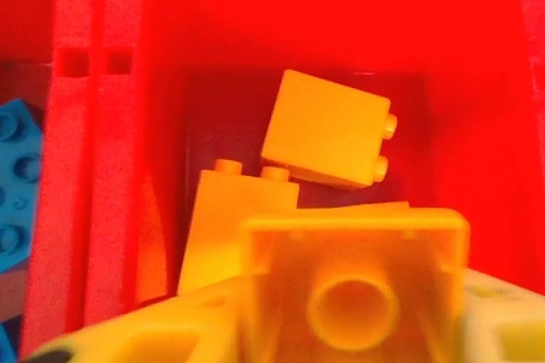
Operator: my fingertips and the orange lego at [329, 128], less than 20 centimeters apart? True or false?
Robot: true
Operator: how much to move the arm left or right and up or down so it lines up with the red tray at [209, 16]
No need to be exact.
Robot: left: 4 centimeters, then up: 4 centimeters
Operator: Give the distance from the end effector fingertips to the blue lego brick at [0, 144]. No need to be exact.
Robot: around 13 centimeters
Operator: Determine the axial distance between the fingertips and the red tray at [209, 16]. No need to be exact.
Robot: around 7 centimeters
